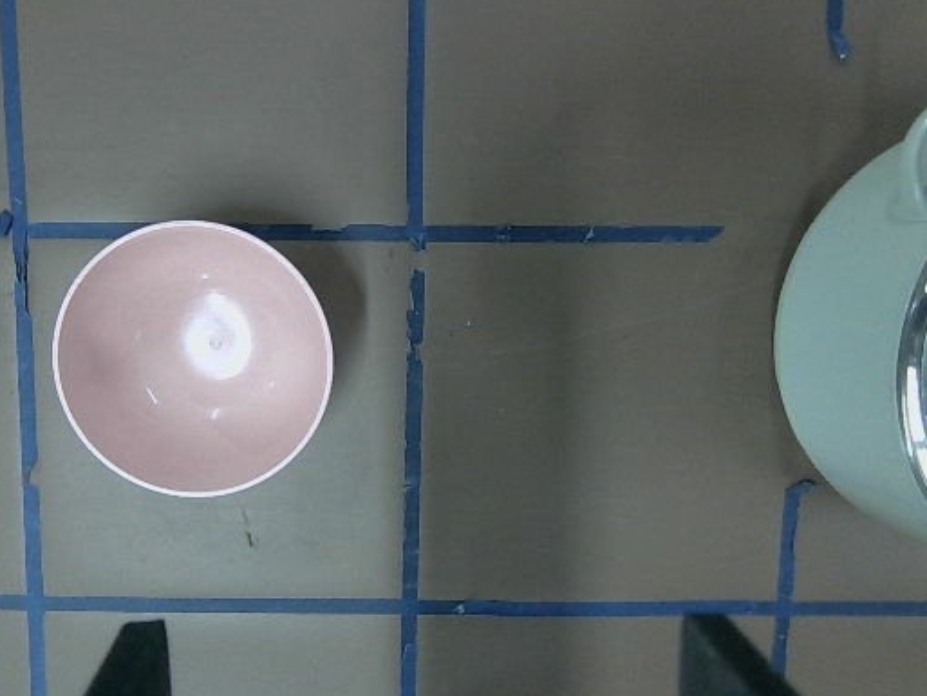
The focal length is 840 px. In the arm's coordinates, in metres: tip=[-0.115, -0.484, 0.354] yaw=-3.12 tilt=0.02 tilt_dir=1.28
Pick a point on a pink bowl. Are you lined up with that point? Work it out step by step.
Pink bowl: at (194, 344)
Spot straight below the gripper: (378, 357)
Gap right in the picture ≈ -0.113 m
Gap up in the picture ≈ 0.010 m
Picture right, in the arm's axes = (cos(yaw), sin(yaw)) = (cos(-3.12), sin(-3.12)) = (-1.000, -0.022)
Picture up, in the arm's axes = (-sin(yaw), cos(yaw)) = (0.022, -1.000)
Move = gap right * picture right + gap up * picture up = -0.113 * (-1.000, -0.022) + 0.010 * (0.022, -1.000) = (0.113, -0.008) m
Target = tip + move = (-0.115, -0.484) + (0.113, -0.008) = (-0.002, -0.492) m
Length of the move = sqrt(0.113^2 + (-0.008)^2) = 0.113 m
Lined up (within 0.02 m)? 0.113 >= 0.02, so no
